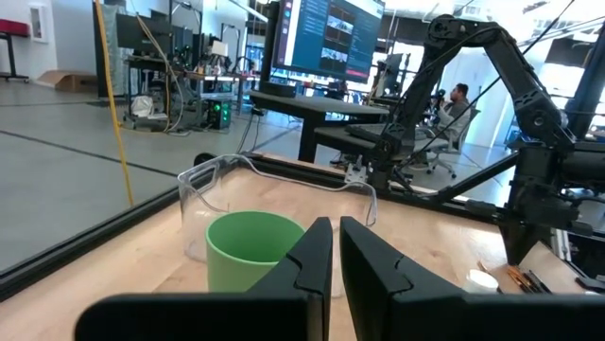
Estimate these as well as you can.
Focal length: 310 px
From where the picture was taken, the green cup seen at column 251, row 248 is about 0.289 meters away.
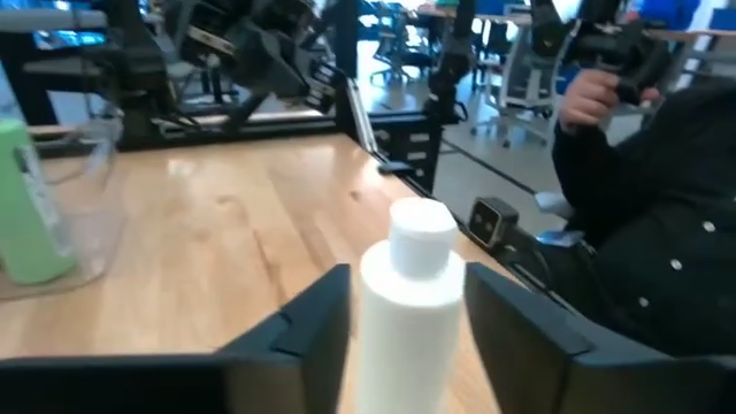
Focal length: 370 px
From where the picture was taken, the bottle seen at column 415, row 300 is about 0.139 meters away.
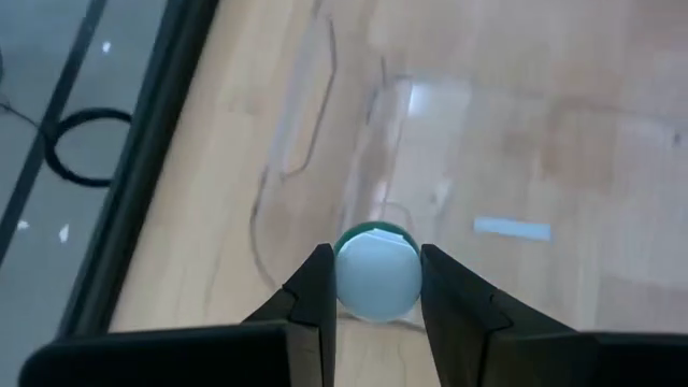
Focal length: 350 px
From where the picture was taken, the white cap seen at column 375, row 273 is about 0.093 meters away.
